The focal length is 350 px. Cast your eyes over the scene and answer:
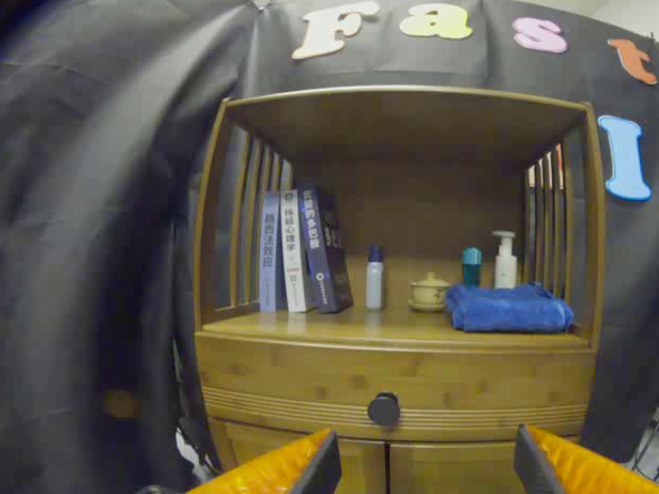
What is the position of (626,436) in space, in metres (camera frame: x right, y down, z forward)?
(0.997, 0.745, 0.709)

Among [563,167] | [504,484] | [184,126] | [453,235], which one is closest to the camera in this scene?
[504,484]

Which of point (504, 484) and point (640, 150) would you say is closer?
point (504, 484)

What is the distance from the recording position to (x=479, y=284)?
63.4 centimetres

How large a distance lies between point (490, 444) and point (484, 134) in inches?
22.31

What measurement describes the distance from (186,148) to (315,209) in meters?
0.532

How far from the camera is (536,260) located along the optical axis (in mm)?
597

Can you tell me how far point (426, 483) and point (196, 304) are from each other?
1.430 ft

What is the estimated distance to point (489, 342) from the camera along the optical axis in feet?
1.230

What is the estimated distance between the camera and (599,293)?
33.9 centimetres

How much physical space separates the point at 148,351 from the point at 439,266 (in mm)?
765

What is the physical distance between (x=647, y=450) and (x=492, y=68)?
174.3 cm

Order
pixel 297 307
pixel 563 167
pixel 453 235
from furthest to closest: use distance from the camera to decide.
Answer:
1. pixel 453 235
2. pixel 297 307
3. pixel 563 167

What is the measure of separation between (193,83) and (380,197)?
68.7 cm

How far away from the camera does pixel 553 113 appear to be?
15.94 inches

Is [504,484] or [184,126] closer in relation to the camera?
[504,484]

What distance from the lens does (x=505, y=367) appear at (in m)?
0.351

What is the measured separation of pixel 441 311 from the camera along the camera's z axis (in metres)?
0.626

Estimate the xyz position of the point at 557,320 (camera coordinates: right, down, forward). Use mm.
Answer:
(308, 109, 393)

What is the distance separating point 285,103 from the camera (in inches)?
19.30

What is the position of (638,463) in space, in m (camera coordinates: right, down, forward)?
(1.135, 0.943, 0.685)

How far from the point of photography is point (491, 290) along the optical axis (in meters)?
0.513

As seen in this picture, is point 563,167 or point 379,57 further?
point 379,57
